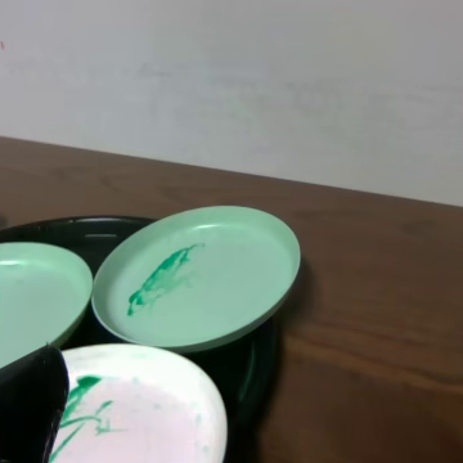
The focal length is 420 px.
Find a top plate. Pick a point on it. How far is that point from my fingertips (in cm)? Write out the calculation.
Where the fingertips would meet: at (265, 383), depth ~ 9.5 cm
Top plate: at (194, 281), depth ~ 37.5 cm
Forward = object depth - fingertip depth = 37.5 - 9.5 = 28.0 cm
Right of the fingertips ~ -6.4 cm
Down from the fingertips ~ 1.1 cm
Total distance = sqrt(forward**2 + right**2 + down**2) = sqrt(28.0**2 + (-6.4)**2 + 1.1**2) = 28.7 cm
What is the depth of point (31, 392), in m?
0.082
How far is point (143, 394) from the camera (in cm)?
27.1
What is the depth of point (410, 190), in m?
0.588
